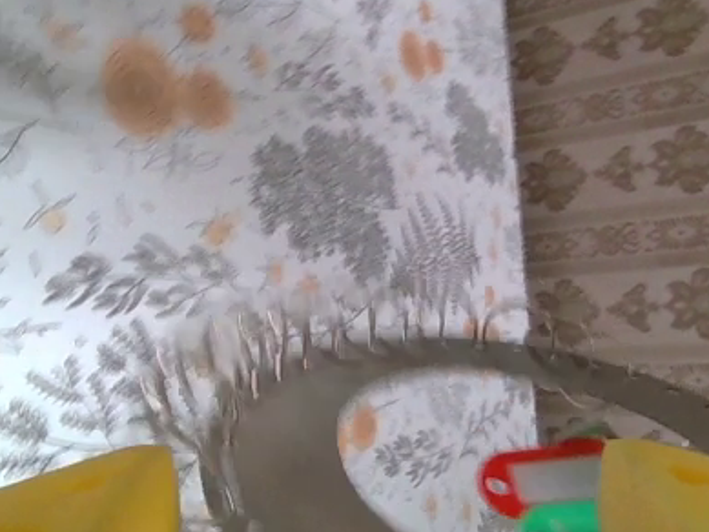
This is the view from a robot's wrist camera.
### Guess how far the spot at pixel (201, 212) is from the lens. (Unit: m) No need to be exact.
0.35

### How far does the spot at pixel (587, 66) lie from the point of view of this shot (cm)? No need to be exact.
74

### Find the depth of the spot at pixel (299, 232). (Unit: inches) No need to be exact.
16

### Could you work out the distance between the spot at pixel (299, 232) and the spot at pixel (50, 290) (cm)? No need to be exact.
16

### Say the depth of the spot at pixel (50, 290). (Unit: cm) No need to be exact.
28

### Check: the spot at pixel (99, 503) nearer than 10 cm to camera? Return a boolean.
True

